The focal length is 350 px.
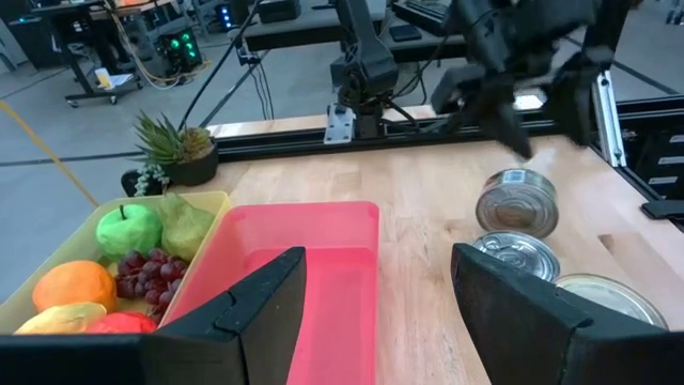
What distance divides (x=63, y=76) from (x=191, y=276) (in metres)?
6.023

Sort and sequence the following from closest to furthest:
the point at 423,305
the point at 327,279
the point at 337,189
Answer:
the point at 423,305
the point at 327,279
the point at 337,189

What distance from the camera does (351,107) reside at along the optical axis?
23.68 inches

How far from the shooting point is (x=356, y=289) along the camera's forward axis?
388 millimetres

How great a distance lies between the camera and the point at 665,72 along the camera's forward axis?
2657mm

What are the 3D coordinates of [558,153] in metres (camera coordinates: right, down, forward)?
(0.342, -0.068, 0.550)

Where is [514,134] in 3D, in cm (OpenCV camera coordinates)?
(15.5, -5.7, 31.5)

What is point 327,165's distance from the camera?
606 millimetres

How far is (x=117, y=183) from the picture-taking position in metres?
2.396

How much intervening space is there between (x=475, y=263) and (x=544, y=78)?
1.101 feet

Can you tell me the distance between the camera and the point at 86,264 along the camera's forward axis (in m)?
0.374

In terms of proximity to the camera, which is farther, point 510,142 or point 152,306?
point 152,306

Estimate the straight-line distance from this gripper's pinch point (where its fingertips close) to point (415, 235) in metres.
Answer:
0.346

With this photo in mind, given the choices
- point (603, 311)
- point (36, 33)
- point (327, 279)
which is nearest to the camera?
point (603, 311)

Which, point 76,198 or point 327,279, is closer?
point 327,279

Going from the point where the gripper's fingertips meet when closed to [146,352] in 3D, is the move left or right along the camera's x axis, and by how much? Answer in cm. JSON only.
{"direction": "left", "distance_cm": 3.1}

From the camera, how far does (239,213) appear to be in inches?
17.75

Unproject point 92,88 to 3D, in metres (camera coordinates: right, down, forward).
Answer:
(-2.793, -1.194, 3.789)

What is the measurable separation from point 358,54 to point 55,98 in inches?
203.16

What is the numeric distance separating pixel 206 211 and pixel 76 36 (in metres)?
4.515

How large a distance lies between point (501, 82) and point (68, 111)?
470.5 centimetres

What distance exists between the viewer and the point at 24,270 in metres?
1.790

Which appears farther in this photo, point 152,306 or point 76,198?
point 76,198

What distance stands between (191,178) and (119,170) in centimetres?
241.4

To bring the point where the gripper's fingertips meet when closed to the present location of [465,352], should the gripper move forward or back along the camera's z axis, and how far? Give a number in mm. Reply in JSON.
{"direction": "forward", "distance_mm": 206}

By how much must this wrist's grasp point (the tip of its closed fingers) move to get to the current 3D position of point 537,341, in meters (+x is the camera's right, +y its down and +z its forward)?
(0.027, 0.009, -0.044)

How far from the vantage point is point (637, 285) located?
0.347 metres
